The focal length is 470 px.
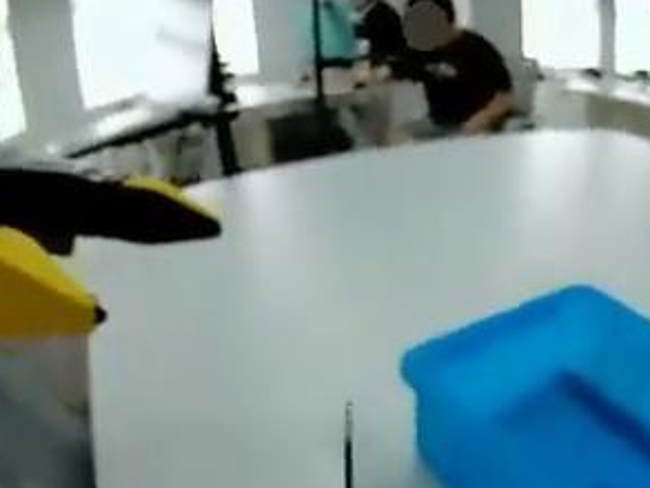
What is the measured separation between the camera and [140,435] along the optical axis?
22.6 centimetres

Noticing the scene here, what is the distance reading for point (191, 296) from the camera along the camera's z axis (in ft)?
1.22

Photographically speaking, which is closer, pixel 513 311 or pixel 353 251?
pixel 513 311

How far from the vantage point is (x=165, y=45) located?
0.88 meters

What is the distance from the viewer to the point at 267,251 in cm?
43.6

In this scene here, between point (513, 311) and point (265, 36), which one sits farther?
point (265, 36)

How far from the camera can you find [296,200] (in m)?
0.57

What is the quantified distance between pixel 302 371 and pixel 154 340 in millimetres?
119

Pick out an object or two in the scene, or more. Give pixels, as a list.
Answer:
- thin tweezers (347, 478)

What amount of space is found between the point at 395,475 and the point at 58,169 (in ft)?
0.67

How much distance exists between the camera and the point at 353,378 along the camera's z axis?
25.8cm

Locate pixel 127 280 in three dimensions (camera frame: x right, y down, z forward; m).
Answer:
(-0.186, 0.029, 0.418)

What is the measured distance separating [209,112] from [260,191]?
8.19 inches

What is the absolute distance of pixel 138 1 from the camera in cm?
343.0

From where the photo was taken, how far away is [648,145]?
0.90 meters

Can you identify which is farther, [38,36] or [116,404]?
[38,36]

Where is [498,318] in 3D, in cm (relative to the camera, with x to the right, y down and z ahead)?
(8.0, 3.3, 20.7)

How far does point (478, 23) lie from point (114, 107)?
302.2cm
